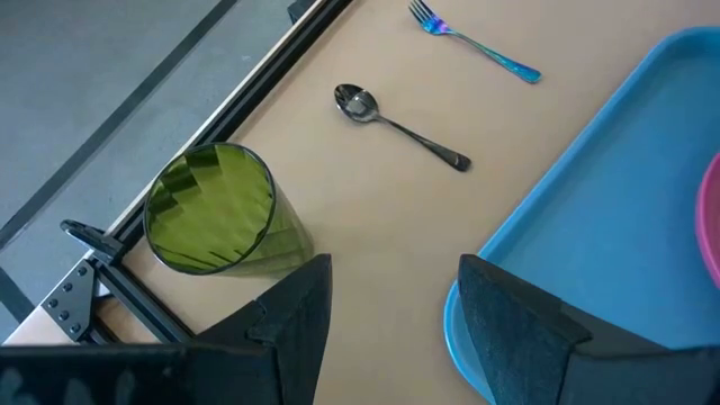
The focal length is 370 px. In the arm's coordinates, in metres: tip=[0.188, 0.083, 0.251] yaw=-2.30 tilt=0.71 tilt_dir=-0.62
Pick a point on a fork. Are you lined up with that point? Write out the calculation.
Fork: at (431, 21)
Spot straight below the gripper: (399, 320)
Offset right in the picture ≈ 0.052 m
Offset up in the picture ≈ 0.352 m
Picture right, in the arm's axes = (cos(yaw), sin(yaw)) = (cos(-2.30), sin(-2.30)) = (-0.666, -0.746)
Picture up, in the arm's axes = (-sin(yaw), cos(yaw)) = (0.746, -0.666)
Move = offset right × picture right + offset up × picture up = 0.052 × (-0.666, -0.746) + 0.352 × (0.746, -0.666) = (0.228, -0.273) m
Target = tip + move = (0.188, 0.083) + (0.228, -0.273) = (0.416, -0.190) m
Length of the move = √(0.228² + (-0.273)²) = 0.356 m
Lined up (within 0.02 m)? 0.356 ≥ 0.02, so no
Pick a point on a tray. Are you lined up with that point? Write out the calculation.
Tray: at (596, 240)
Spot straight below the gripper: (399, 320)
Offset right in the picture ≈ 0.192 m
Offset up in the picture ≈ 0.072 m
Picture right, in the arm's axes = (cos(yaw), sin(yaw)) = (cos(-2.30), sin(-2.30)) = (-0.666, -0.746)
Picture up, in the arm's axes = (-sin(yaw), cos(yaw)) = (0.746, -0.666)
Move = offset right × picture right + offset up × picture up = 0.192 × (-0.666, -0.746) + 0.072 × (0.746, -0.666) = (-0.074, -0.191) m
Target = tip + move = (0.188, 0.083) + (-0.074, -0.191) = (0.114, -0.108) m
Length of the move = √((-0.074)² + (-0.191)²) = 0.205 m
Lined up (within 0.02 m)? 0.205 ≥ 0.02, so no
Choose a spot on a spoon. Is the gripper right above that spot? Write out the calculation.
Spoon: at (356, 100)
Spot straight below the gripper: (399, 320)
Offset right in the picture ≈ -0.041 m
Offset up in the picture ≈ 0.236 m
Picture right, in the arm's axes = (cos(yaw), sin(yaw)) = (cos(-2.30), sin(-2.30)) = (-0.666, -0.746)
Picture up, in the arm's axes = (-sin(yaw), cos(yaw)) = (0.746, -0.666)
Move = offset right × picture right + offset up × picture up = -0.041 × (-0.666, -0.746) + 0.236 × (0.746, -0.666) = (0.203, -0.127) m
Target = tip + move = (0.188, 0.083) + (0.203, -0.127) = (0.391, -0.044) m
Length of the move = √(0.203² + (-0.127)²) = 0.239 m
Lined up (within 0.02 m)? 0.239 ≥ 0.02, so no
